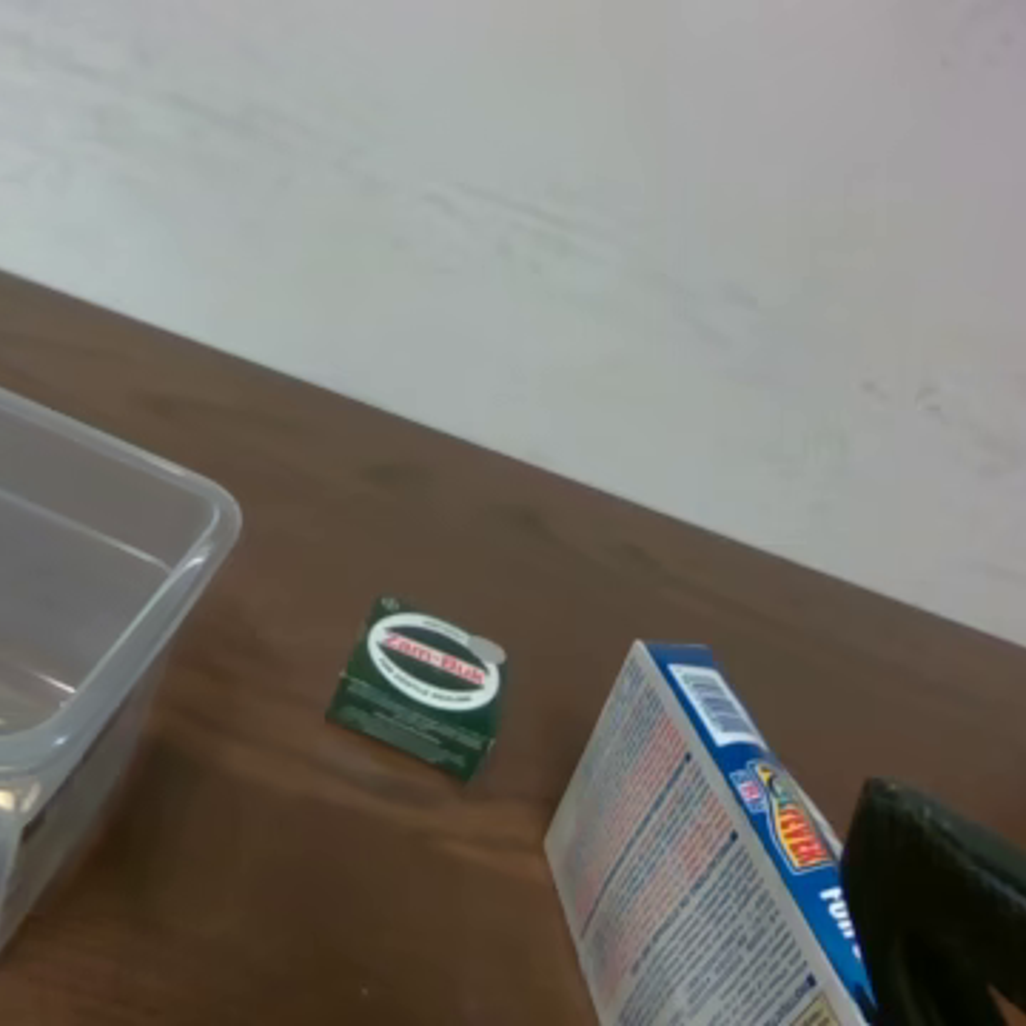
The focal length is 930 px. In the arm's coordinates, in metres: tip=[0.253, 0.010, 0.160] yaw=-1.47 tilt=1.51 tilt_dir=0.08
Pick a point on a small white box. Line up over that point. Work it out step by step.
Small white box: at (688, 839)
Where the gripper would land: below the picture
Error right in the picture ≈ 0.116 m
Error up in the picture ≈ 0.114 m
Picture right, in the arm's axes = (cos(yaw), sin(yaw)) = (cos(-1.47), sin(-1.47)) = (0.101, -0.995)
Picture up, in the arm's axes = (-sin(yaw), cos(yaw)) = (0.995, 0.101)
Move = error right × picture right + error up × picture up = 0.116 × (0.101, -0.995) + 0.114 × (0.995, 0.101) = (0.125, -0.104) m
New position = tip + move = (0.253, 0.010) + (0.125, -0.104) = (0.378, -0.094) m
Length of the move = √(0.125² + (-0.104)²) = 0.163 m
Lined up already (within 0.02 m)? 0.163 ≥ 0.02, so no
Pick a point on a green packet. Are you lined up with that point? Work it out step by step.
Green packet: at (414, 699)
Where the gripper would land: below the picture
Error right in the picture ≈ 0.053 m
Error up in the picture ≈ 0.206 m
Picture right, in the arm's axes = (cos(yaw), sin(yaw)) = (cos(-1.47), sin(-1.47)) = (0.101, -0.995)
Picture up, in the arm's axes = (-sin(yaw), cos(yaw)) = (0.995, 0.101)
Move = error right × picture right + error up × picture up = 0.053 × (0.101, -0.995) + 0.206 × (0.995, 0.101) = (0.210, -0.032) m
New position = tip + move = (0.253, 0.010) + (0.210, -0.032) = (0.463, -0.022) m
Length of the move = √(0.210² + (-0.032)²) = 0.212 m
Lined up (within 0.02 m)? 0.212 ≥ 0.02, so no
